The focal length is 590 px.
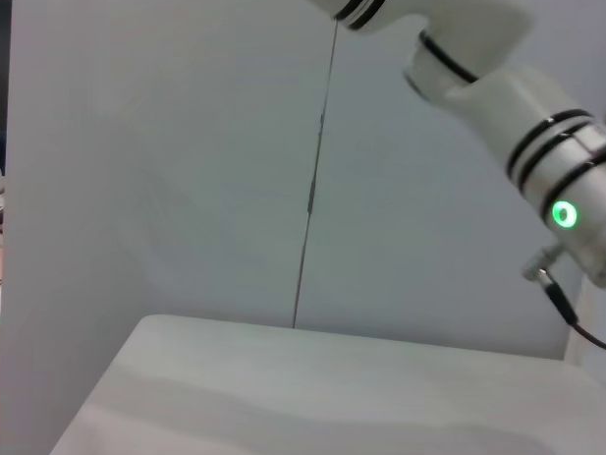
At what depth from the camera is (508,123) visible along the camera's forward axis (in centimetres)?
39.9

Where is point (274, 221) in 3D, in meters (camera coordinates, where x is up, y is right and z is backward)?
(0.008, -0.037, -0.769)

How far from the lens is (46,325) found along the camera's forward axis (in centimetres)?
78.6

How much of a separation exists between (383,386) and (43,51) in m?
0.556

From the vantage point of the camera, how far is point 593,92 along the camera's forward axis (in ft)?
2.478

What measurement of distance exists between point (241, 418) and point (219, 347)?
0.521ft

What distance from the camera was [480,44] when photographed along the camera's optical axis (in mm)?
406

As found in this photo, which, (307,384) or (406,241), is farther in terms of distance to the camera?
(406,241)

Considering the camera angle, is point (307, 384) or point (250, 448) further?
point (307, 384)

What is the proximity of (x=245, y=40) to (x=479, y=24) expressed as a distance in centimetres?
38.1

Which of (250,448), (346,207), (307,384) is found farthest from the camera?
(346,207)

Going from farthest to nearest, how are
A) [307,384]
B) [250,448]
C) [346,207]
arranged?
1. [346,207]
2. [307,384]
3. [250,448]

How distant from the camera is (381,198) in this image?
770mm

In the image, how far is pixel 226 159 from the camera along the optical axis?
74.9 cm

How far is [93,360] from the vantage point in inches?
31.43

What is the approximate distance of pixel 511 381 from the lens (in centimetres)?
73.3

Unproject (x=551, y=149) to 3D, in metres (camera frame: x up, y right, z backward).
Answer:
(0.049, 0.157, -0.380)

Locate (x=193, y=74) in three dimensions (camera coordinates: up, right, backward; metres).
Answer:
(0.186, -0.132, -0.726)

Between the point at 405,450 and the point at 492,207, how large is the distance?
37.0cm

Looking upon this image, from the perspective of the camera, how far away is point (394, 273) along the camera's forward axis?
79.4cm

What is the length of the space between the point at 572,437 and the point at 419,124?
15.51 inches

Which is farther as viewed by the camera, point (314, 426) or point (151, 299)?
point (151, 299)

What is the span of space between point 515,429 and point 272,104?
0.457 m
